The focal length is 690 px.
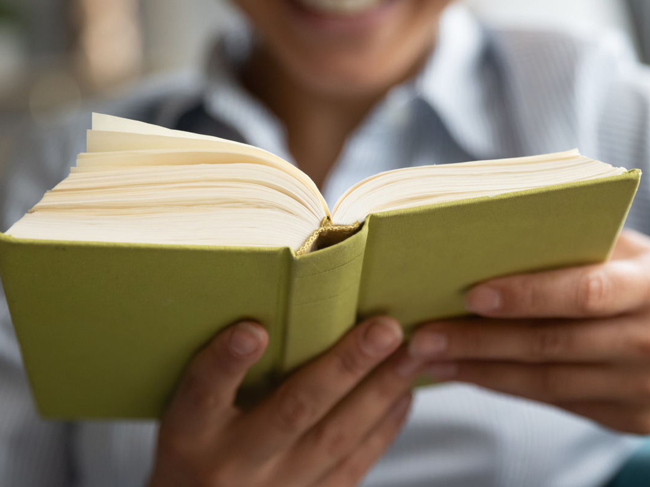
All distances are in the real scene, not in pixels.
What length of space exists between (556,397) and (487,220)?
0.20 m

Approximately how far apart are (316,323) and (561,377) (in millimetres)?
209

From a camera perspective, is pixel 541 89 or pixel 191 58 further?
pixel 191 58

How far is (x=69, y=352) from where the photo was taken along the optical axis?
19.0 inches

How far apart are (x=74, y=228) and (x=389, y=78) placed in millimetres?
688

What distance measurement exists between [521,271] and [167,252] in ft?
0.83

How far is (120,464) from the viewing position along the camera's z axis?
801 mm

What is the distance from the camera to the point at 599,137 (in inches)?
35.7

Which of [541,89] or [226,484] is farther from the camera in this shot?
[541,89]

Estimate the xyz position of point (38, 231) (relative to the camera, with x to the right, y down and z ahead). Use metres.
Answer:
(-0.16, -0.01, 0.39)

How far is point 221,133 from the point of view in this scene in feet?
3.30

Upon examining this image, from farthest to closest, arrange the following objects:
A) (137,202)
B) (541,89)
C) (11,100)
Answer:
(11,100)
(541,89)
(137,202)

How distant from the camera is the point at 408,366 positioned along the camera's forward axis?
0.53m

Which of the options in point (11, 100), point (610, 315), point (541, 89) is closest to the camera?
point (610, 315)

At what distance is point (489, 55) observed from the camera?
1005mm

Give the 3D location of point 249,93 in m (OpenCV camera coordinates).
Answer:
(-0.13, -0.25, 1.15)

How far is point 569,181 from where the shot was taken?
0.42m

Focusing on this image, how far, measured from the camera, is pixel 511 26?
102 cm

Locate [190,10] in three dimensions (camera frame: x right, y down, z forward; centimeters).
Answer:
(-52, -91, 268)

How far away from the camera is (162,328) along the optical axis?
46 cm

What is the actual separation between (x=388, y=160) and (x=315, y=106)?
174 mm

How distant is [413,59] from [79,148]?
1.66ft

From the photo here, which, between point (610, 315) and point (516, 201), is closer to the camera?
point (516, 201)
